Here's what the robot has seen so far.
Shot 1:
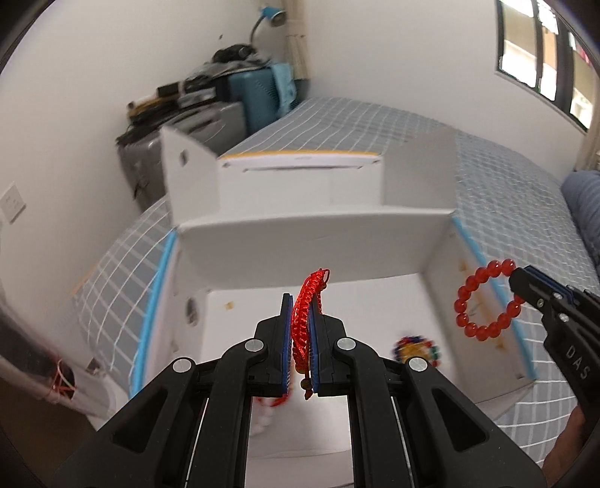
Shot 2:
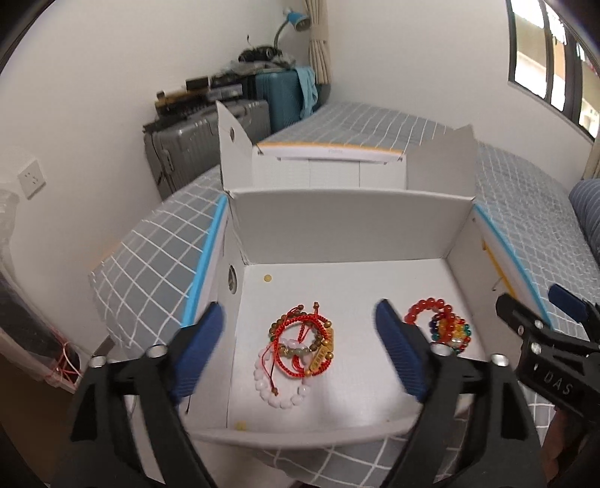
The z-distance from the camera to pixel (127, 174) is 62 cm.
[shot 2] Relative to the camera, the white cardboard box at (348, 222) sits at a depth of 28 cm.
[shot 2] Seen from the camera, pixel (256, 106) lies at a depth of 74 cm.
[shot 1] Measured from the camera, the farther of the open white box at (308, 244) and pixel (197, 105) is pixel (197, 105).
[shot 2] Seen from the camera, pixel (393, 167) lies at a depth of 46 cm.
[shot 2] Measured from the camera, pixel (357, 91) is 102 cm away.
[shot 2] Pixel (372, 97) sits 100 cm from the camera.
